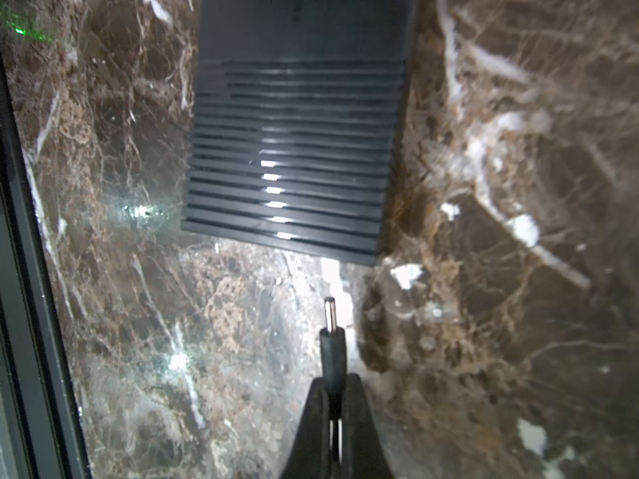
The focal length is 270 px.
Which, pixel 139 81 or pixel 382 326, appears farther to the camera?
pixel 139 81

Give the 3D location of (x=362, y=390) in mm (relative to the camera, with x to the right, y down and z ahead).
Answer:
(14, 45, 85)

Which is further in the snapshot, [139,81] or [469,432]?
[139,81]

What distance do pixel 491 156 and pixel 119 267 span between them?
17.1 centimetres

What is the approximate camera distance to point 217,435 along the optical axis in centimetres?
12.8

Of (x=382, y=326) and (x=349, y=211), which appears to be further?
(x=382, y=326)

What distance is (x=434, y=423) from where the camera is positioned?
0.310ft

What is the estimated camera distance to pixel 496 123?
8.3 cm

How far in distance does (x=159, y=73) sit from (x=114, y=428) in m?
0.170

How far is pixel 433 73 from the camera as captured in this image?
88 millimetres

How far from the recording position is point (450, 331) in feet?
0.298

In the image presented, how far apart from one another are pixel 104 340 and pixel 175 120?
0.113 metres

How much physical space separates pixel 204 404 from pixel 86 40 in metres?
0.176

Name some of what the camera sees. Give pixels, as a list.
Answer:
- switch (293, 158)

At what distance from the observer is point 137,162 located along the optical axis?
0.439 ft

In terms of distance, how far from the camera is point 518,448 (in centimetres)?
8.6

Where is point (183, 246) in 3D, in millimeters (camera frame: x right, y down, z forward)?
(-62, 3, 128)

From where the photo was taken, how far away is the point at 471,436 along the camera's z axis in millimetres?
91
